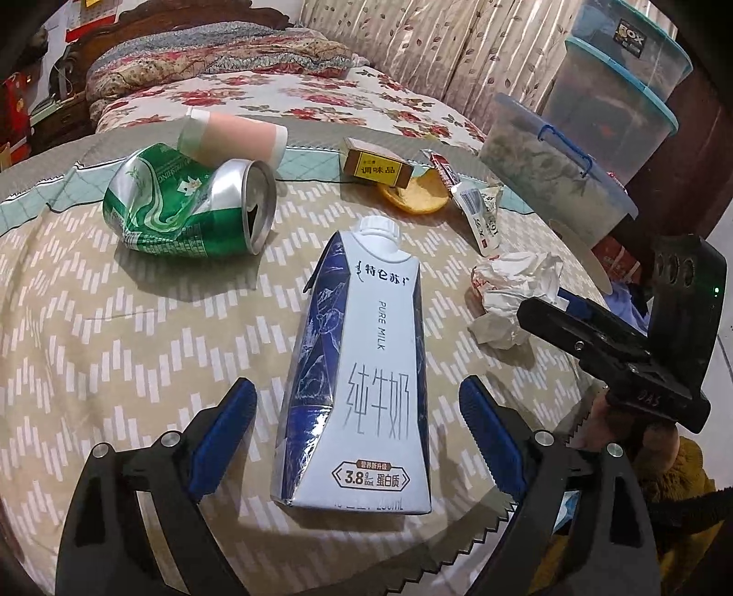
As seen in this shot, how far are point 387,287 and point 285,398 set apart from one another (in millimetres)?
66

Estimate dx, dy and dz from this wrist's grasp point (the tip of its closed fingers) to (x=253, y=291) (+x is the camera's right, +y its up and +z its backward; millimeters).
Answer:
(-59, 44, -19)

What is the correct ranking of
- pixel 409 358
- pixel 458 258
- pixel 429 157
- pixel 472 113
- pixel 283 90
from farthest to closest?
pixel 472 113 → pixel 283 90 → pixel 429 157 → pixel 458 258 → pixel 409 358

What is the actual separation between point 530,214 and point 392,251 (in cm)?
44.2

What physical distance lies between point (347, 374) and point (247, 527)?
0.266 ft

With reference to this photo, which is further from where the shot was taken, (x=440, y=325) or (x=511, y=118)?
(x=511, y=118)

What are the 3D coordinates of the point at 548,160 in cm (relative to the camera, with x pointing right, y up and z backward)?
(46.2, 36.1, -50.2)

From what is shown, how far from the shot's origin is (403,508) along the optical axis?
6.7 cm

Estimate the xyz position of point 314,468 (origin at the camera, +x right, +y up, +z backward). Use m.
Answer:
(-0.012, -0.044, -0.067)

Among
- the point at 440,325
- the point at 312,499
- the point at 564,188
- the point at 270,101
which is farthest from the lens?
the point at 270,101

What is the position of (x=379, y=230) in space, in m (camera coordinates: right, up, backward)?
(0.010, 0.039, -0.136)

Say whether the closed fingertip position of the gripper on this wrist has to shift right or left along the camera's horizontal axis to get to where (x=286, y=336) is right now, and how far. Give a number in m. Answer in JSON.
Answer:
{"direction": "left", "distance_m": 0.038}

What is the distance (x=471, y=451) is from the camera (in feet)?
0.440

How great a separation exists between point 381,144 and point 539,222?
31.0 centimetres

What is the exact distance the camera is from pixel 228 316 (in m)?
0.136

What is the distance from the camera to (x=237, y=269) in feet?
0.508

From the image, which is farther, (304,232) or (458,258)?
(458,258)

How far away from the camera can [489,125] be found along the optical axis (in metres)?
1.062

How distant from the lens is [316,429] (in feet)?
0.243

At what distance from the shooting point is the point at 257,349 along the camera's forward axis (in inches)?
5.16

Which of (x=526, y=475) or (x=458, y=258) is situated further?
(x=458, y=258)

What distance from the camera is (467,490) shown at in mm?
119

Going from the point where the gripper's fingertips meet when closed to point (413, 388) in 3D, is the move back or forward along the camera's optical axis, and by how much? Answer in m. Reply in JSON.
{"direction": "back", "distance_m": 0.039}

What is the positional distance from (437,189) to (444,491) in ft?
0.897

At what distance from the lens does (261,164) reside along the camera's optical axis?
0.137 m

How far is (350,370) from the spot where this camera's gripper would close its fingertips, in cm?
4.6

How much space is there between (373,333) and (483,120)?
1488 millimetres
